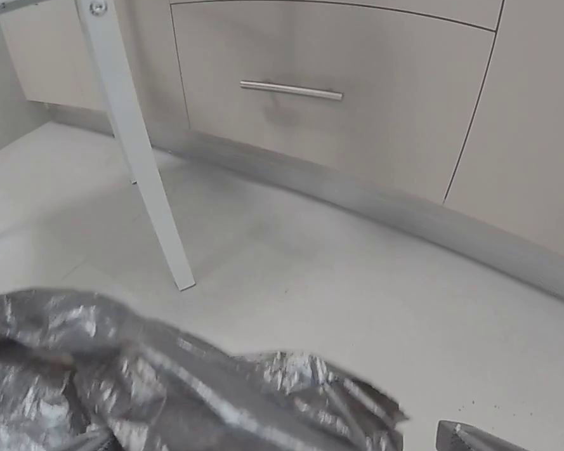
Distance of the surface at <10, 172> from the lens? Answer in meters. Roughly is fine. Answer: Somewhere near 0.75 meters.
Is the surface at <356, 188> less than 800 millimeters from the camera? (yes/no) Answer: yes
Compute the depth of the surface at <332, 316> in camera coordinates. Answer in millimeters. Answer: About 422 millimeters.
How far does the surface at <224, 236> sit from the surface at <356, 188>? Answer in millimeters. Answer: Close to 234 millimeters.
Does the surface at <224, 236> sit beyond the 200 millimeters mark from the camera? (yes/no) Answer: yes
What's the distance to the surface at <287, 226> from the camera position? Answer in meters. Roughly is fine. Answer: Approximately 0.56 meters.
